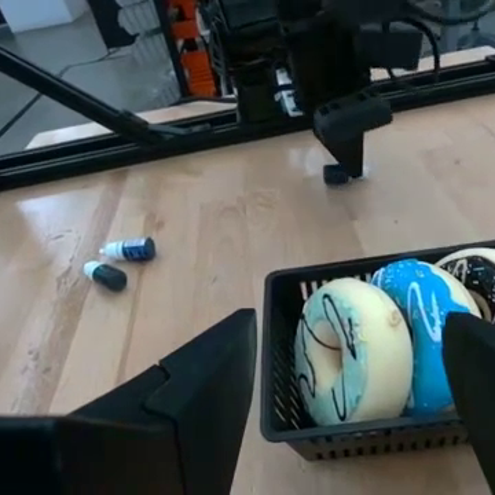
> In the camera's view, would moving the gripper a little to the right bring it sideways nearer to the bottle at <135, 249>?
No
> Would a gripper entering from the right border of the photo reach the bottle at <135, 249> sooner than one entering from the left border?
No
> If the photo were mistakenly rotated 180 degrees and then flipped left-to-right, which side of centre would the black basket at <402, 433> be on, left or right?
Right
